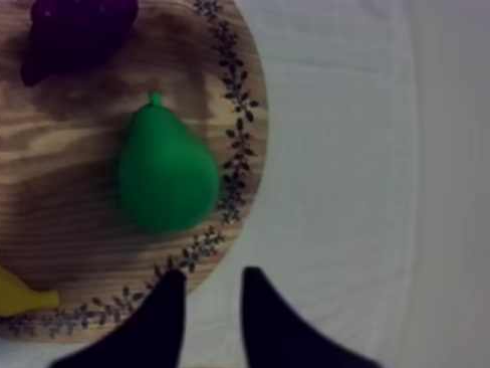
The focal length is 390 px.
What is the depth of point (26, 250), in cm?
23.8
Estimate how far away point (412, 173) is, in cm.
38.7
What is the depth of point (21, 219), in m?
0.235
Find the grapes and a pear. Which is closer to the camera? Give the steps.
Grapes: pixel (82, 20), depth ≈ 19.4 cm
Pear: pixel (167, 181), depth ≈ 21.8 cm
Depths: 19.4 < 21.8
Answer: grapes
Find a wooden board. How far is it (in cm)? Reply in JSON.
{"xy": [237, 121], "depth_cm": 28.0}
